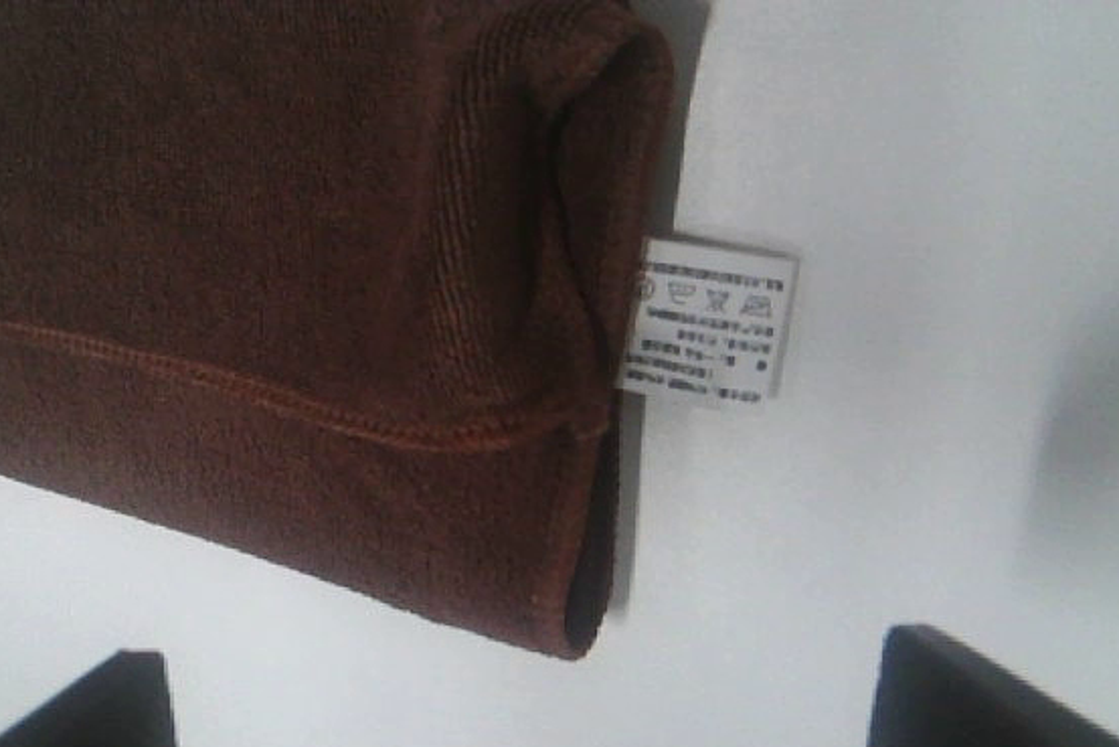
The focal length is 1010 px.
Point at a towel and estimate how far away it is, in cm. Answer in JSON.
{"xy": [260, 278], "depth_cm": 18.8}
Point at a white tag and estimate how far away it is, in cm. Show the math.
Pixel: (709, 328)
Edge pixels: (695, 404), (719, 248)
Size in pixels = sqrt((719 - 695)^2 + (404 - 248)^2) = 158 px
True size ≈ 2.7 cm
Distance = focal length * true size / size in pixels = 1010 * 2.7 / 158 = 17.3 cm
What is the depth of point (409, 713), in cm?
23.1
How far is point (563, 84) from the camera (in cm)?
14.3
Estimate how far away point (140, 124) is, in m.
0.187
